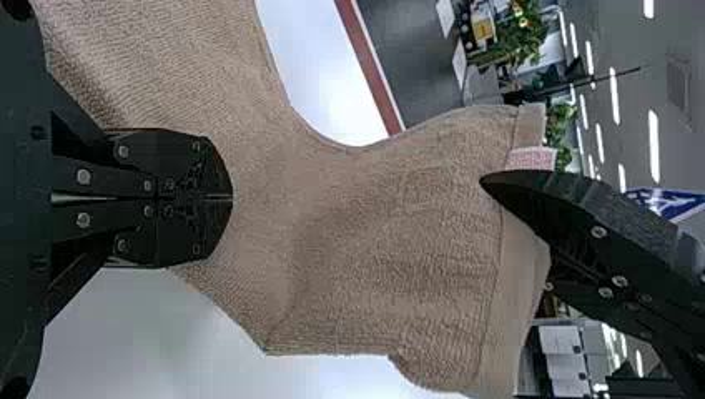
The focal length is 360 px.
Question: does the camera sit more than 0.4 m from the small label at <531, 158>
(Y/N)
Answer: N.

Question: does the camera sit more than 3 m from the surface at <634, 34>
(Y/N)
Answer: Y.

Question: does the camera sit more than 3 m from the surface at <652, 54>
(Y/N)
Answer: Y.

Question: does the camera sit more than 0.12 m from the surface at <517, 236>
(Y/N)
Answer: Y.

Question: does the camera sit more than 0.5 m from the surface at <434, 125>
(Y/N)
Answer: N.

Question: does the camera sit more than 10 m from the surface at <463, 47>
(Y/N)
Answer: N.

